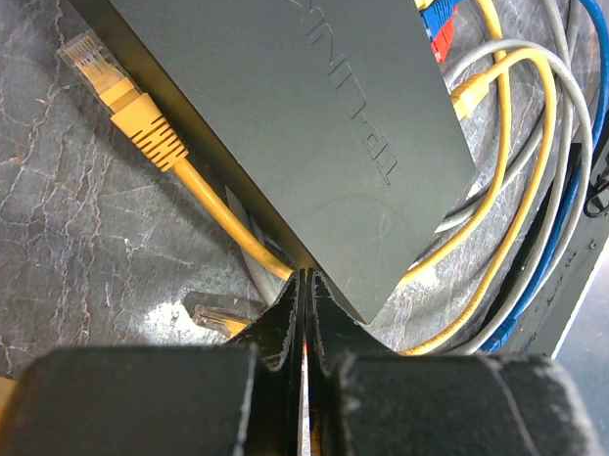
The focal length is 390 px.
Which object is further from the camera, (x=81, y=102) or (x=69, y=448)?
(x=81, y=102)

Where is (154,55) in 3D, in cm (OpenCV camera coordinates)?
(-3.8, -4.4, 9.7)

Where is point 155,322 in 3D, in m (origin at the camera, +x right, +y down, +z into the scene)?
(-0.061, 0.038, 0.156)

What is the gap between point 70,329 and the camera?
140mm

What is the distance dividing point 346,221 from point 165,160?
0.067m

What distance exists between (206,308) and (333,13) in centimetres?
12.5

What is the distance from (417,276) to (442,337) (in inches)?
1.61

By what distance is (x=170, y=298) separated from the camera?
0.515 feet

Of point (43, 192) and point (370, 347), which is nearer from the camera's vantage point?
point (370, 347)

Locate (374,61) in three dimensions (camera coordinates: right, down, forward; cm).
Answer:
(2.6, -6.1, 14.0)

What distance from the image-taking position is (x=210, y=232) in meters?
0.160

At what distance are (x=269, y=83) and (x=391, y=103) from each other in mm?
54

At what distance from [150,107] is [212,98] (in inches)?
0.87

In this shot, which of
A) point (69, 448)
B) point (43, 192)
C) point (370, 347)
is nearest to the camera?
point (69, 448)

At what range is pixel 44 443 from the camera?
2.9 cm

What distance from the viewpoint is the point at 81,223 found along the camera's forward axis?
13.5cm

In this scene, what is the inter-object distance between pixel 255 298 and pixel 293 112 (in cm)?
9.1

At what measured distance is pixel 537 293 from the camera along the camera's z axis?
31.7 cm

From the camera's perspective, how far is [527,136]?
266 mm

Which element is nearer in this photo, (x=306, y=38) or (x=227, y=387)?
(x=227, y=387)

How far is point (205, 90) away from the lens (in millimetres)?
107

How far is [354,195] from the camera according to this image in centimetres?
14.6

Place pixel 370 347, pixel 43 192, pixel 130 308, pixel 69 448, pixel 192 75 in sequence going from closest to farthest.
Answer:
1. pixel 69 448
2. pixel 370 347
3. pixel 192 75
4. pixel 43 192
5. pixel 130 308
